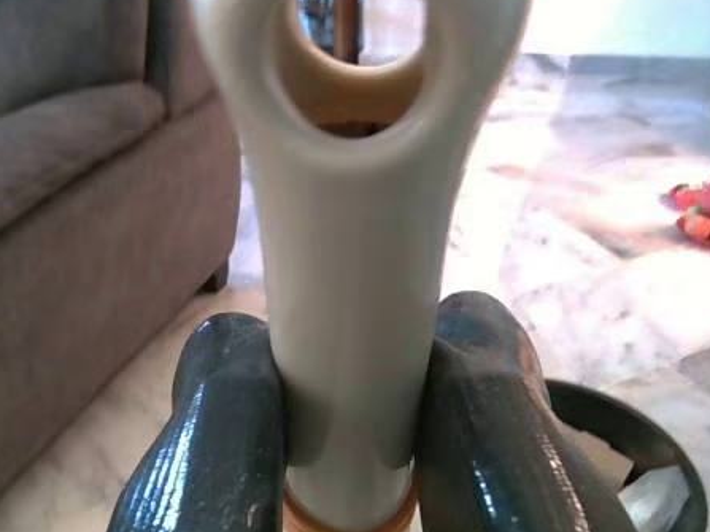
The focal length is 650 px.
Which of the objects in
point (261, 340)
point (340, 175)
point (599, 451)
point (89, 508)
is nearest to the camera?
point (340, 175)

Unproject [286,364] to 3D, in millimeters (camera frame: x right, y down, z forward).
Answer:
(-9, 12, 80)

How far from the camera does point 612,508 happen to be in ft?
0.206

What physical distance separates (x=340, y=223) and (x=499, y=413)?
0.027m

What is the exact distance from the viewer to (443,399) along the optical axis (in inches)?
3.05

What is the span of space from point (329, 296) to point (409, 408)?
0.076 feet

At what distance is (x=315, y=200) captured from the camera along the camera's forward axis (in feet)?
0.209

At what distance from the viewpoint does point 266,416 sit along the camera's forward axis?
0.073 meters

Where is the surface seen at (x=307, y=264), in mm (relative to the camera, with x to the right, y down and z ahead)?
(-5, 0, 69)

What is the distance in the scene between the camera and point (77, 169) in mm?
895

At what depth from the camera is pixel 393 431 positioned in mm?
85

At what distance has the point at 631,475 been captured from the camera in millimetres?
760

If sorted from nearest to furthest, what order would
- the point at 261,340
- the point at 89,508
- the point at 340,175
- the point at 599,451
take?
1. the point at 340,175
2. the point at 261,340
3. the point at 599,451
4. the point at 89,508

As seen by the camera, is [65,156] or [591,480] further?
[65,156]

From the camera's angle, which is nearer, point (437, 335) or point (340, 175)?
point (340, 175)

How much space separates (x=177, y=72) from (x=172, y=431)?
3.732 feet

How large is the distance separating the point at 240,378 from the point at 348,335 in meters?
0.015

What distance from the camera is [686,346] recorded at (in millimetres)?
1277

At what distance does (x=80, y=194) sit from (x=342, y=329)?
925 millimetres

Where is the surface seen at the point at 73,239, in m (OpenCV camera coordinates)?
(-0.401, -0.039, 0.898)

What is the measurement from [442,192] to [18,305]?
0.897 meters

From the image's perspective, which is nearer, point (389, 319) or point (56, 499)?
point (389, 319)

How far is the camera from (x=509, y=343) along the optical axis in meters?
0.088
